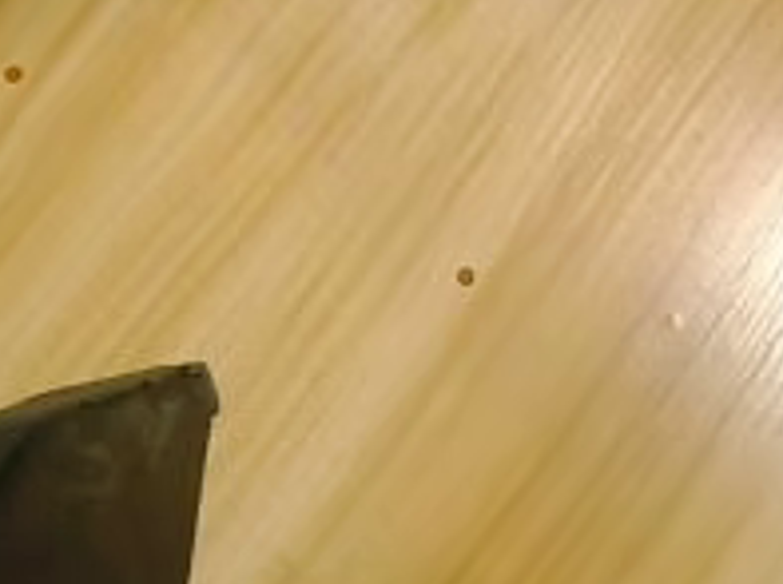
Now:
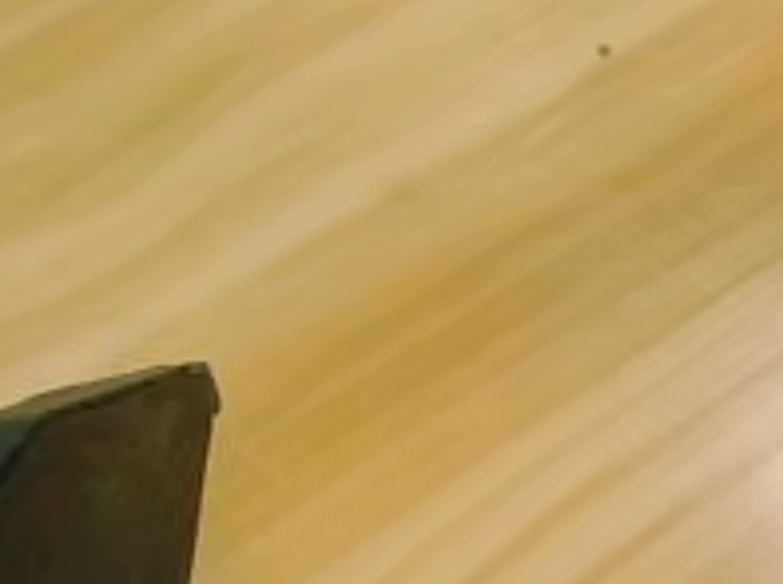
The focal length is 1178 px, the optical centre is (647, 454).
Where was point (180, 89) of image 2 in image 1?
out of view
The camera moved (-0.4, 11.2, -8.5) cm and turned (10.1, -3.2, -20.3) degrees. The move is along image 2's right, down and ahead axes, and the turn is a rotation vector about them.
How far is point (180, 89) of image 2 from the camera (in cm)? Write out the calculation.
Match in image 1: out of view, so can't triangulate
Depth by eye ≈ 31.7 cm
